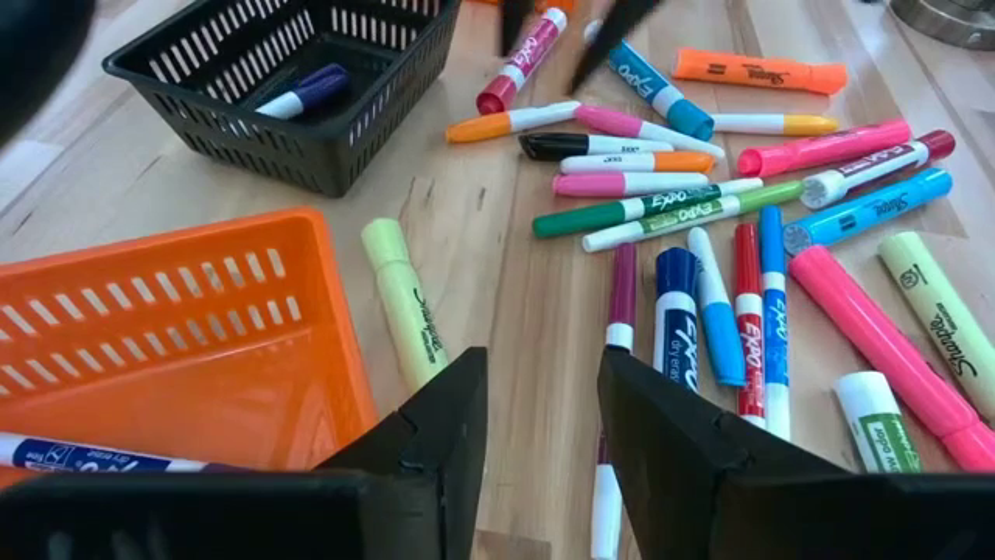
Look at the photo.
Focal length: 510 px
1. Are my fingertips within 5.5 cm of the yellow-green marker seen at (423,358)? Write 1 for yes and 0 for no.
0
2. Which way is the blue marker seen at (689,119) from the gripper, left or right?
Right.
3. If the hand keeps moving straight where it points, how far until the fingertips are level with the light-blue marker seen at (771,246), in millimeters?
141 mm.
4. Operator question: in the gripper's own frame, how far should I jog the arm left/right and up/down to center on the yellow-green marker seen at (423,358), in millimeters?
39 mm to the left / 34 mm down.
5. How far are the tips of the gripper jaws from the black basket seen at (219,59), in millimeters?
258 mm.
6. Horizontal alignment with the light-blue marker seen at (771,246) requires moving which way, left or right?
Right.
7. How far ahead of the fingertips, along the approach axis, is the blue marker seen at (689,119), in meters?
0.215 m.
